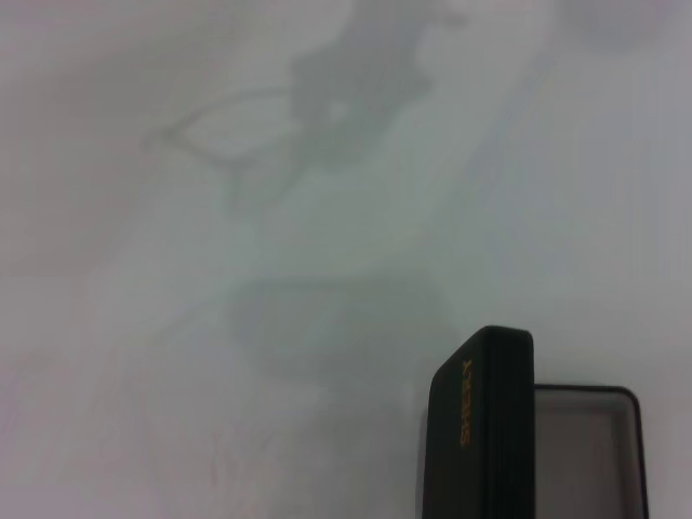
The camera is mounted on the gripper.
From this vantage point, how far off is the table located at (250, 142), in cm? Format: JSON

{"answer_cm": 38.8}

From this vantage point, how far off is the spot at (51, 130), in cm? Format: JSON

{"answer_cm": 40.7}

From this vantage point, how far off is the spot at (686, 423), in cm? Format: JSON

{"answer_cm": 31.0}

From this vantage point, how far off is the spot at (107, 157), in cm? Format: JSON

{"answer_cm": 39.5}

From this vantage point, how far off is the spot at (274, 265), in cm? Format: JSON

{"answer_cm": 36.7}

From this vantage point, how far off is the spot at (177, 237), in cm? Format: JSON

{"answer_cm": 37.3}

